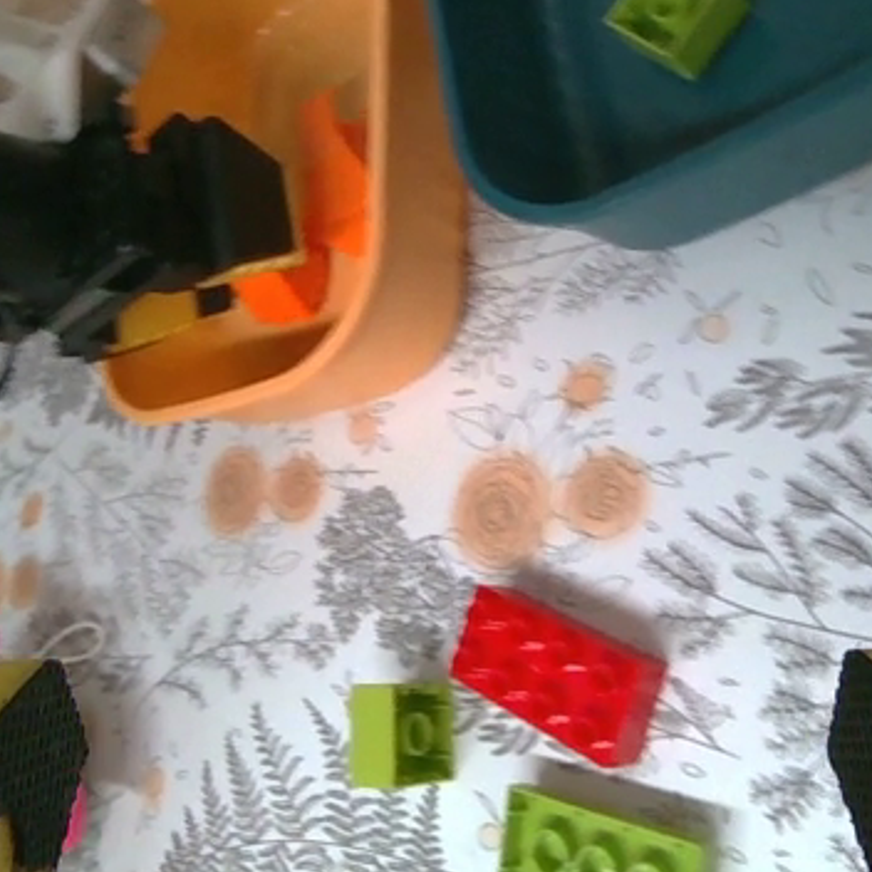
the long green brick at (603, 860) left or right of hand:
Right
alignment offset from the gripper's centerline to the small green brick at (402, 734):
Left: 1cm and down: 18cm
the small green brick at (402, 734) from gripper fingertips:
24cm
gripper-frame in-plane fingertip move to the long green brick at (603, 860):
Right: 5cm and down: 18cm
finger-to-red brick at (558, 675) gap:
21cm
